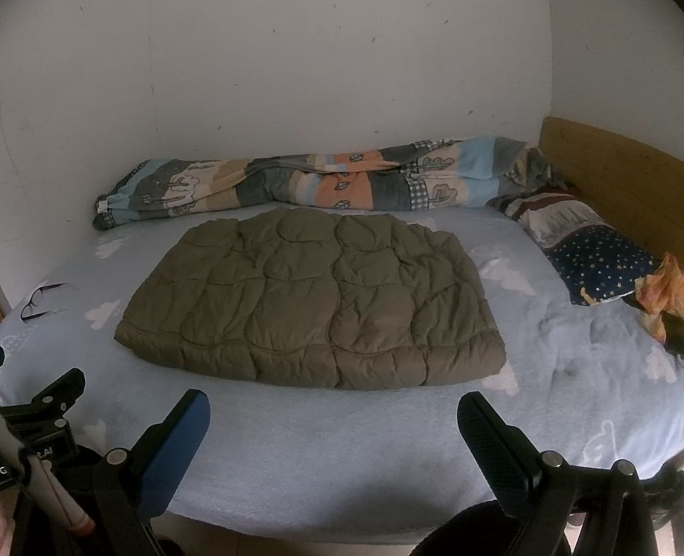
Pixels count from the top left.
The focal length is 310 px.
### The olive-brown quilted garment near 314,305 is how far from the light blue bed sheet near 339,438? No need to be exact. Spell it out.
sixteen centimetres

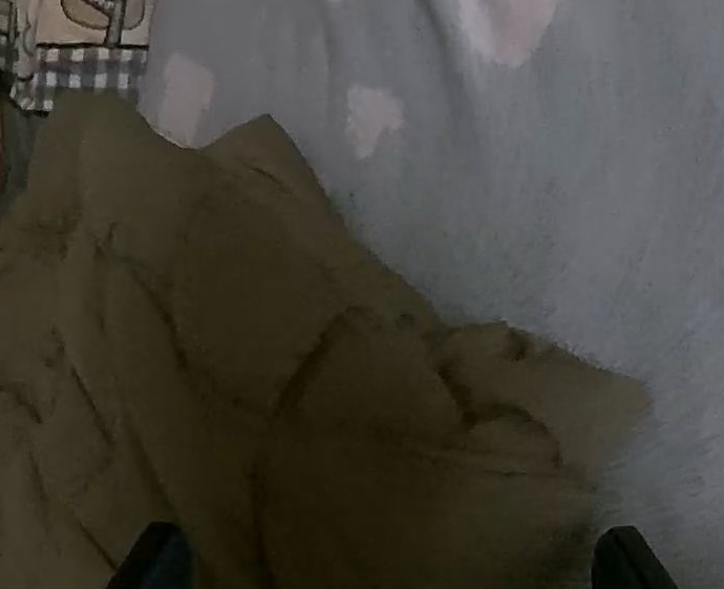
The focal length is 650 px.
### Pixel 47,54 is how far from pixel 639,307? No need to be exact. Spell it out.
forty-nine centimetres

